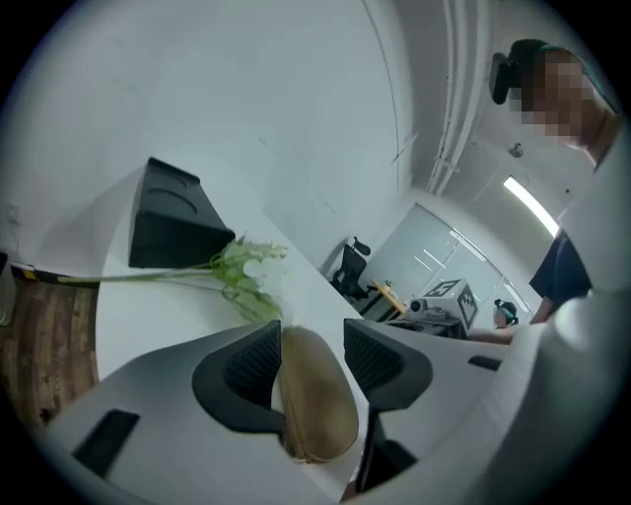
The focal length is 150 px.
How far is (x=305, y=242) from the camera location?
140.8 centimetres

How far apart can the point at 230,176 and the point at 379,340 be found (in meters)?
0.789

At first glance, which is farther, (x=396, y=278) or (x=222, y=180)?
(x=396, y=278)

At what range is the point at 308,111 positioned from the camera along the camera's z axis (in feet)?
1.986

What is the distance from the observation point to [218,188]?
1.981ft

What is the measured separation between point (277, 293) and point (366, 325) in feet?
0.380

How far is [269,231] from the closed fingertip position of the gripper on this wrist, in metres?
0.634

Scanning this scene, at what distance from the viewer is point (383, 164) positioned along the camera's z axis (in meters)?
1.386

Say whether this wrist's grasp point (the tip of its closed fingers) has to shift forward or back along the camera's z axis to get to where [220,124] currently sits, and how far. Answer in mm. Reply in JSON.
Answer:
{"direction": "forward", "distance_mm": 317}

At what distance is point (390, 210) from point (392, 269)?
44.02 inches

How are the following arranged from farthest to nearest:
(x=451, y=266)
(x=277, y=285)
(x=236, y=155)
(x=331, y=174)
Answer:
1. (x=451, y=266)
2. (x=331, y=174)
3. (x=236, y=155)
4. (x=277, y=285)

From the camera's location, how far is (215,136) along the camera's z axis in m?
0.447

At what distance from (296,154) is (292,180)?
16.2 cm

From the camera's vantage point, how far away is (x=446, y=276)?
82.40 inches

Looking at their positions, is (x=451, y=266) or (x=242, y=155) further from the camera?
(x=451, y=266)

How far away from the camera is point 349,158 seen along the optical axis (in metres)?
1.029

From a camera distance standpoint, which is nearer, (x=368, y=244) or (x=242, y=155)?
(x=242, y=155)

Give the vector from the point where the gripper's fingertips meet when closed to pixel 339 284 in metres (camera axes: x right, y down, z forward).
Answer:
(0.378, 0.489, 2.107)

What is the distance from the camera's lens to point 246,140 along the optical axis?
1.779 feet

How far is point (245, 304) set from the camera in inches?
6.77

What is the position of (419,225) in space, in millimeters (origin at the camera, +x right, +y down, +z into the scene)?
(1944, -440, 2405)

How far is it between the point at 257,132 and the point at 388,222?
2.691m

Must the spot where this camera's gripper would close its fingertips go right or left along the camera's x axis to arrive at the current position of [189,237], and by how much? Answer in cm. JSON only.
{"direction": "left", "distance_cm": 16.4}

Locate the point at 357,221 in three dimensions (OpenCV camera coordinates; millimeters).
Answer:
(568, -366, 1904)

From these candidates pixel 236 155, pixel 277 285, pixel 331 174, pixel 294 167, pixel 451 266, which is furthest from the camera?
pixel 451 266

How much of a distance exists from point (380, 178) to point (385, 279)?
1.834 m

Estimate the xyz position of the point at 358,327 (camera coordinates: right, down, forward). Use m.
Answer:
(0.026, 0.047, 0.080)
